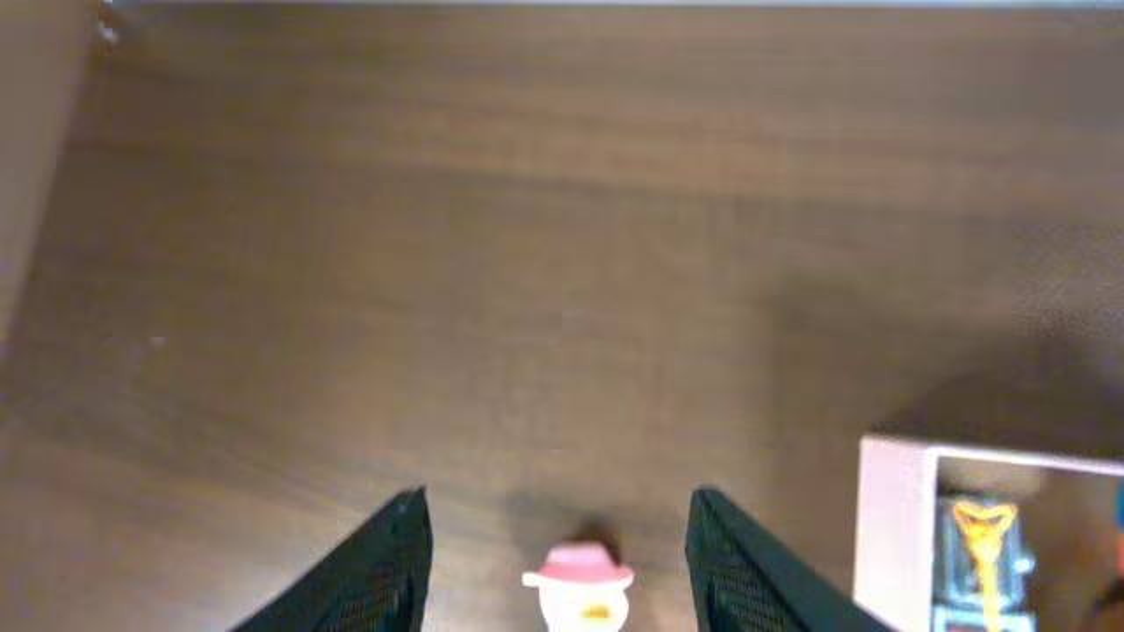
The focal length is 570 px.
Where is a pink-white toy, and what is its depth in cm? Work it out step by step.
Position in the image: (580, 580)
Endpoints: (536, 587), (626, 587)
Apparent size = 626 − 536 = 90 px
Real size ≈ 5.4 cm
Distance from the camera = focal length × real size / apparent size = 570 × 5.4 / 90 = 34.2 cm
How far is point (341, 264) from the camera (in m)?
0.452
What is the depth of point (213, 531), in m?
0.442
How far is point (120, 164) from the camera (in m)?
0.522
